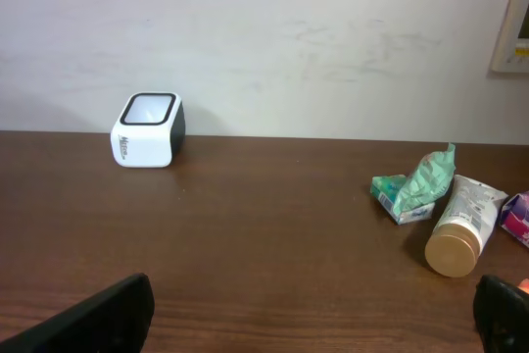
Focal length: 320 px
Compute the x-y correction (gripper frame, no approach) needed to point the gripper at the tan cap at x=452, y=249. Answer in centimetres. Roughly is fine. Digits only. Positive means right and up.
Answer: 14, -13
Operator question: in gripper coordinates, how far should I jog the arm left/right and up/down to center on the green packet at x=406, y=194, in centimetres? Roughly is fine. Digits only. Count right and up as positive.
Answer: 11, -11
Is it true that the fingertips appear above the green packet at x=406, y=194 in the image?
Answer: no
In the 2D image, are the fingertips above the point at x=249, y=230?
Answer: no
